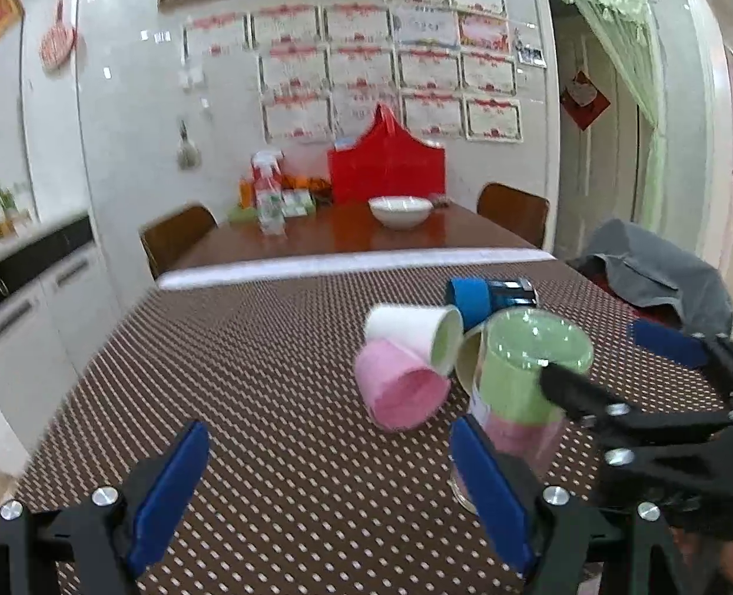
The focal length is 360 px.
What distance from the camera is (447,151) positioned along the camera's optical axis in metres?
1.41

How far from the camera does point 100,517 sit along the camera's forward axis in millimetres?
51

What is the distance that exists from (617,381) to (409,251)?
0.48 m

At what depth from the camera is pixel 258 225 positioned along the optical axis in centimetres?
102.4

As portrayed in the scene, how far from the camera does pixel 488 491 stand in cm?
8.2

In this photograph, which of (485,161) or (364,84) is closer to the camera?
(364,84)

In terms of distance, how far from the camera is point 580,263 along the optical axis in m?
0.78

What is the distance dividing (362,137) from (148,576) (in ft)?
4.48

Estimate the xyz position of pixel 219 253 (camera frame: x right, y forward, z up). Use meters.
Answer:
(-0.342, 0.796, 0.109)

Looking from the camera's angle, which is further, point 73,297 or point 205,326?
point 73,297

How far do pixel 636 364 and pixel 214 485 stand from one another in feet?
1.59

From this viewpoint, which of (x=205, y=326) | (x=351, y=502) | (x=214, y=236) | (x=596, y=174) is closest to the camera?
(x=351, y=502)

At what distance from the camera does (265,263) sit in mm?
697

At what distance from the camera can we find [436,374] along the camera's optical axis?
0.29 metres

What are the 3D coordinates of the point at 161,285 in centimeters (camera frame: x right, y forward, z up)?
(-39.3, 62.1, 2.9)

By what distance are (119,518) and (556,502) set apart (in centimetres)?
10.1

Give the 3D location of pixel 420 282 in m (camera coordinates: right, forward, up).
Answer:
(0.088, 0.584, 0.025)

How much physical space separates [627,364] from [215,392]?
48.7cm

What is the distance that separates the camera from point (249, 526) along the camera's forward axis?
0.21 metres

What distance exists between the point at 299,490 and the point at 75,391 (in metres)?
0.31

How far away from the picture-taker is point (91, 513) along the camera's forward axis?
0.05 m

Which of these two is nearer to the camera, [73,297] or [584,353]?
[584,353]

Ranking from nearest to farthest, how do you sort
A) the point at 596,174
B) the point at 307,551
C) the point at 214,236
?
the point at 307,551 → the point at 214,236 → the point at 596,174
